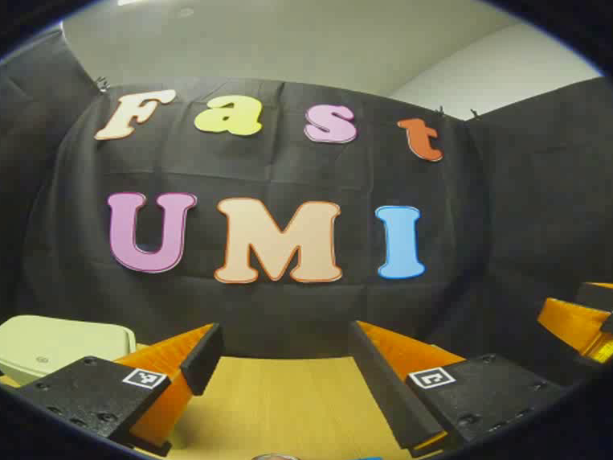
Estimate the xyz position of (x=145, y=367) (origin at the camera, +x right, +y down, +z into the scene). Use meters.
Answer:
(-0.068, 0.068, 0.077)

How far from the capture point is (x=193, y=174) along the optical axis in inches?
26.63

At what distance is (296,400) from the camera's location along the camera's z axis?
48.0 cm

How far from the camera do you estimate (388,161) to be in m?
0.698

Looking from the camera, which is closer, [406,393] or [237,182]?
[406,393]

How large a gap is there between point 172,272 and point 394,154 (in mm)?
759

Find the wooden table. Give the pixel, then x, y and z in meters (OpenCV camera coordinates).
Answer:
[290,409], at (-0.027, 0.463, 0.439)

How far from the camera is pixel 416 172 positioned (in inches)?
27.68

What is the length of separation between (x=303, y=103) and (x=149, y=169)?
57.0 centimetres

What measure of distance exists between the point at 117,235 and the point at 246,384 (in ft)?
2.024

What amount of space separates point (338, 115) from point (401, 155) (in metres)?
0.263

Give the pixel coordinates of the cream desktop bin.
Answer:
[57,345]

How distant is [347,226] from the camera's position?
27.34 inches

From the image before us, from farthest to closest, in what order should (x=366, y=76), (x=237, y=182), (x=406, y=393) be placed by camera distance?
(x=366, y=76), (x=237, y=182), (x=406, y=393)

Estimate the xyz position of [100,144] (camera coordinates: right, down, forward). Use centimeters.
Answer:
(-73.3, -35.1, 63.8)

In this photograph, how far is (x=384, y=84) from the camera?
2.106 meters

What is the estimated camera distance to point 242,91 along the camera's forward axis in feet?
2.614

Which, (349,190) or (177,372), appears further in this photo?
(349,190)

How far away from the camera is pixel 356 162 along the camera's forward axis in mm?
716
